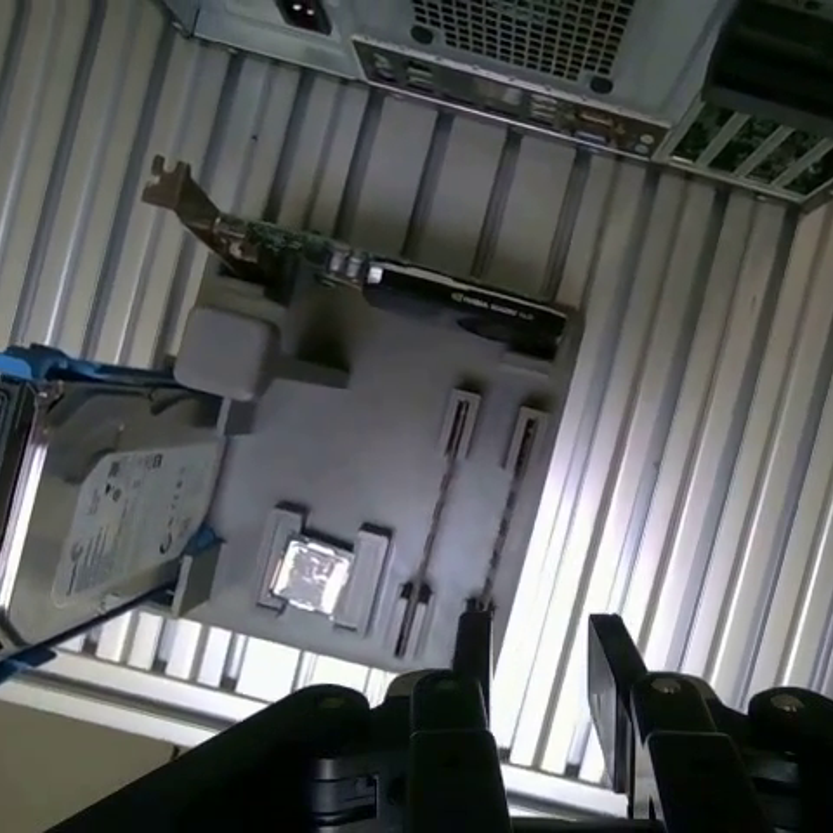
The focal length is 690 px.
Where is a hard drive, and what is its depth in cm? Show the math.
Location: (98, 472)
Edge pixels: (40, 645), (122, 381)
Apparent size = sqrt((122 - 40)^2 + (645 - 381)^2) = 276 px
True size: about 10.2 cm
Distance from the camera = focal length * true size / apparent size = 690 * 10.2 / 276 = 25.5 cm
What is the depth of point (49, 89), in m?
0.369
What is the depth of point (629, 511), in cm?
37.7
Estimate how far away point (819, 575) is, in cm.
38.1
